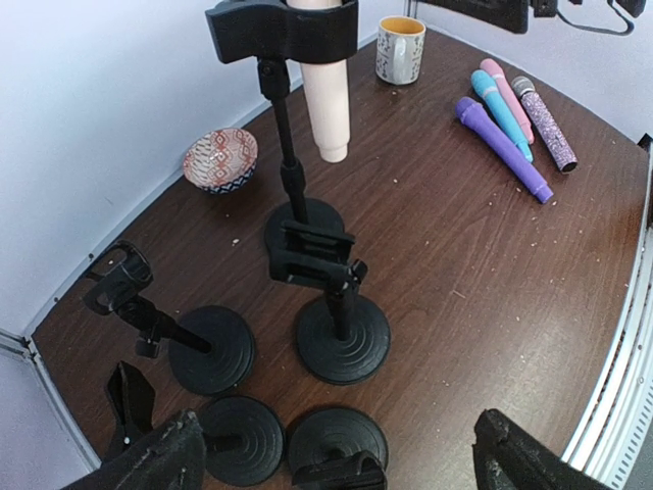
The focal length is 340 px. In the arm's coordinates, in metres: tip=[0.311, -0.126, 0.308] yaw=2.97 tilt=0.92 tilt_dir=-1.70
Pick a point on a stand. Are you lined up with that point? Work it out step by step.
Stand: at (211, 346)
Spot straight below the gripper: (353, 428)
Gap right in the image ~ -0.167 m
Gap up in the image ~ 0.088 m
Image right, in the arm's axes = (cos(yaw), sin(yaw)) = (cos(2.97), sin(2.97)) = (-0.985, 0.171)
Image up, in the arm's axes = (-sin(yaw), cos(yaw)) = (-0.171, -0.985)
Move = gap right * image right + gap up * image up = -0.167 * (-0.985, 0.171) + 0.088 * (-0.171, -0.985) = (0.149, -0.115) m
Target = tip + move = (0.311, -0.126) + (0.149, -0.115) = (0.460, -0.241) m
Distance to move = sqrt(0.149**2 + (-0.115)**2) = 0.188 m
Lined up (within 0.02 m)? 0.188 >= 0.02, so no
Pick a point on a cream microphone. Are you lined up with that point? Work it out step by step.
Cream microphone: at (324, 81)
Spot straight below the gripper: (353, 428)
Gap right in the image ~ -0.013 m
Gap up in the image ~ 0.214 m
Image right, in the arm's axes = (cos(yaw), sin(yaw)) = (cos(2.97), sin(2.97)) = (-0.985, 0.171)
Image up, in the arm's axes = (-sin(yaw), cos(yaw)) = (-0.171, -0.985)
Move = gap right * image right + gap up * image up = -0.013 * (-0.985, 0.171) + 0.214 * (-0.171, -0.985) = (-0.024, -0.213) m
Target = tip + move = (0.311, -0.126) + (-0.024, -0.213) = (0.287, -0.339) m
Distance to move = sqrt((-0.024)**2 + (-0.213)**2) = 0.214 m
Lined up (within 0.02 m)? 0.214 >= 0.02, so no
